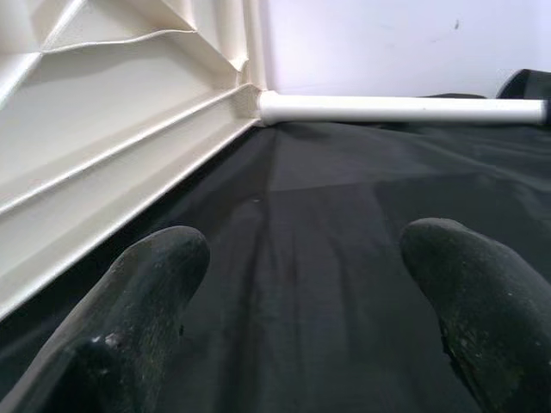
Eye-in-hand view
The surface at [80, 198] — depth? Approximately 243 mm.
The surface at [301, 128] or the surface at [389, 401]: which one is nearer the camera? The surface at [389, 401].
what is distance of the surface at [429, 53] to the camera Approximately 524 mm.
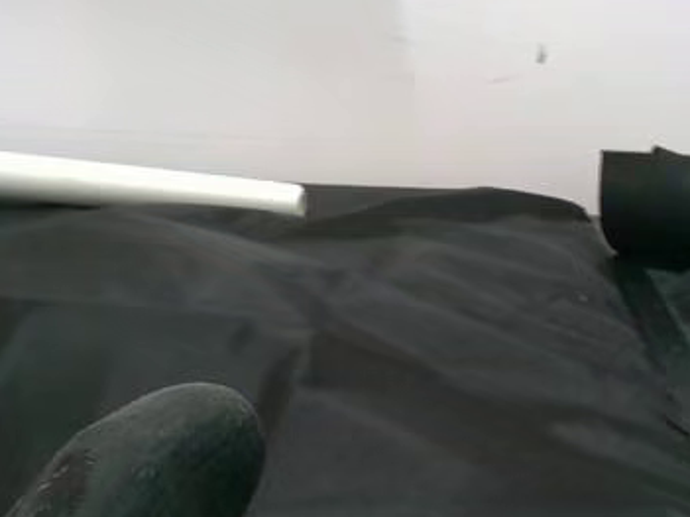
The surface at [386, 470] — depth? Approximately 244 mm.
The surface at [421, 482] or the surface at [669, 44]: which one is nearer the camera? The surface at [421, 482].
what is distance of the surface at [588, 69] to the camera Approximately 562 mm.
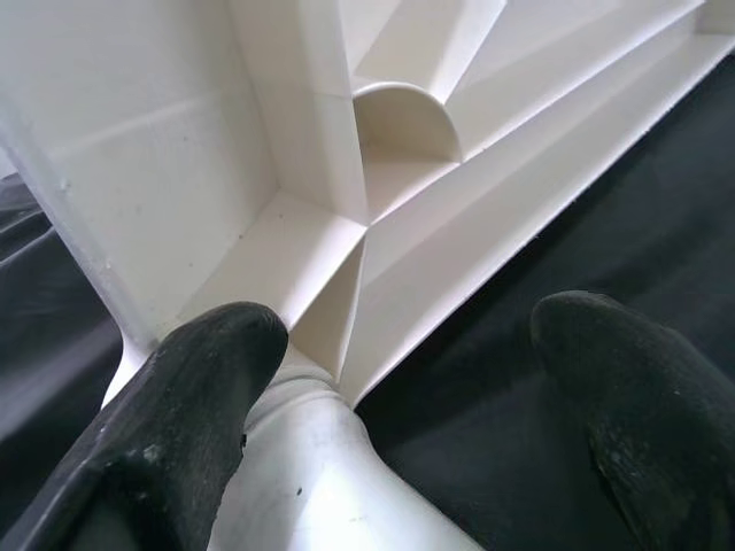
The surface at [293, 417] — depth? Approximately 100 mm.
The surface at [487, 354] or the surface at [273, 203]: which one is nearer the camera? The surface at [273, 203].
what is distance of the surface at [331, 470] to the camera Approximately 93 mm.
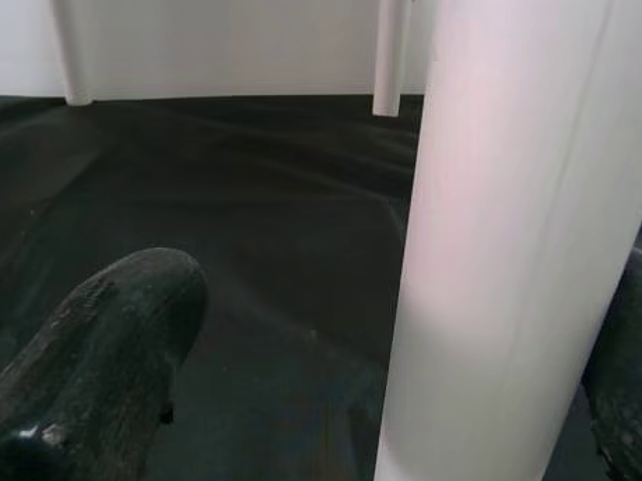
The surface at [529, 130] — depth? Approximately 66 mm.
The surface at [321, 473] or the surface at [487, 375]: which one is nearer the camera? The surface at [487, 375].
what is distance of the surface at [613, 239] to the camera Approximately 71 mm.
